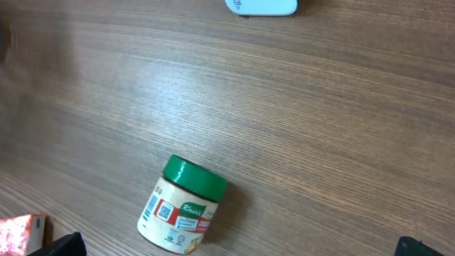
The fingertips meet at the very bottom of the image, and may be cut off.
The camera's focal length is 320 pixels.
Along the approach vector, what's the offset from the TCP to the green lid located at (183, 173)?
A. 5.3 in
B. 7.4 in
B. 7.4 in
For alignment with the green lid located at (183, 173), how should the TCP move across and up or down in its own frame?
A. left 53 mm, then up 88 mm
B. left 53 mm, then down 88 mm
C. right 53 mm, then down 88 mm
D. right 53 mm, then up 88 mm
B. left 53 mm, then down 88 mm
